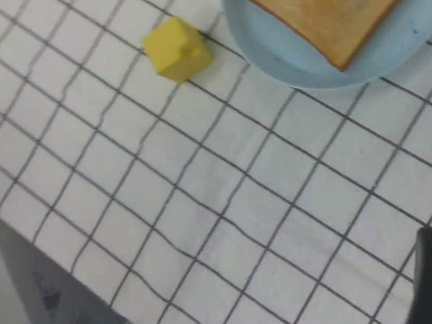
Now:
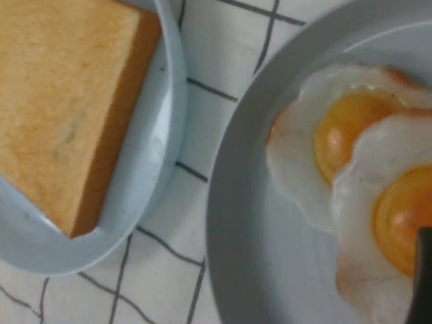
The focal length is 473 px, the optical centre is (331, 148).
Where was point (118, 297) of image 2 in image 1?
[347, 119]
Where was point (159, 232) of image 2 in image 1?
[397, 80]
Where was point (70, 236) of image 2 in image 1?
[339, 67]
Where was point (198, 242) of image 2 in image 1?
[427, 88]
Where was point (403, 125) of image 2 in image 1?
out of view
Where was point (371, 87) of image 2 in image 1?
out of view
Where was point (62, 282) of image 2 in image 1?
[301, 105]
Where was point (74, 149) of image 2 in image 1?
[360, 13]
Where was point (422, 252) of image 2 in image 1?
on the gripper
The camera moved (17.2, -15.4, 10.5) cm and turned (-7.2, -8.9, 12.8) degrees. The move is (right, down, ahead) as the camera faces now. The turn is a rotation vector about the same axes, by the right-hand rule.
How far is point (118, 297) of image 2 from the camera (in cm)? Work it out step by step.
In image 1: (347, 119)
Lens distortion: small
Corrected for the turn = (347, 119) rotated by (7.2, 8.9, -12.8) degrees = (408, 47)
Parallax in x = 408 - 118 = 290 px
Pixels from centre = 408 - 331 = 77 px
Depth = (focal length * move right - pixels from centre * move ahead) / parallax = (473 * 17.2 - 77 * 10.5) / 290 = (8135.6 - 808.5) / 290 = 7327.1 / 290 = 25.3 cm
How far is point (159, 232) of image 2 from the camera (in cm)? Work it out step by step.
In image 1: (397, 80)
Lens distortion: small
Corrected for the turn = (397, 80) rotated by (7.2, 8.9, -12.8) degrees = (452, -7)
Parallax in x = 452 - 159 = 293 px
Pixels from centre = 452 - 331 = 121 px
Depth = (focal length * move right - pixels from centre * move ahead) / parallax = (473 * 17.2 - 121 * 10.5) / 293 = (8135.6 - 1270.5) / 293 = 6865.1 / 293 = 23.4 cm
